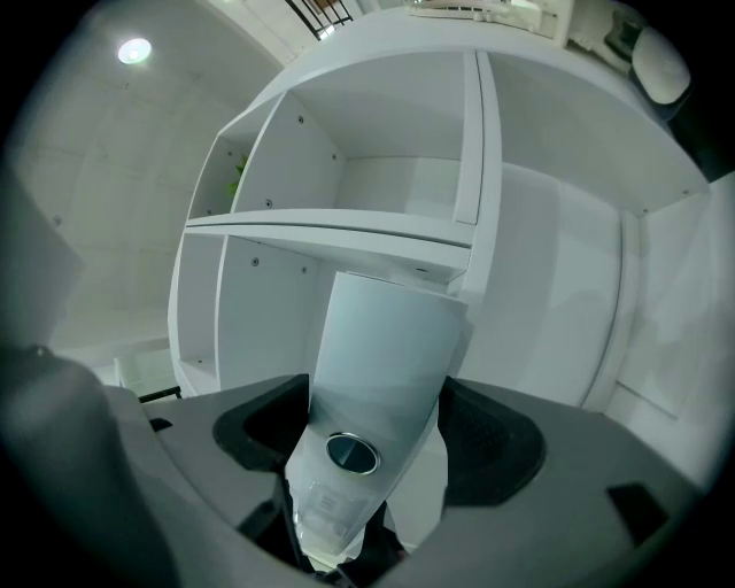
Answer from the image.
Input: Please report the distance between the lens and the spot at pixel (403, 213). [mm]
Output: 348 millimetres.
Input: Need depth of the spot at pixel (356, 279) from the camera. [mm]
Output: 71 millimetres.
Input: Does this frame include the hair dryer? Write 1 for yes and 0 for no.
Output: 0
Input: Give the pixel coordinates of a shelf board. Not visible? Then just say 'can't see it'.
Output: (334, 234)
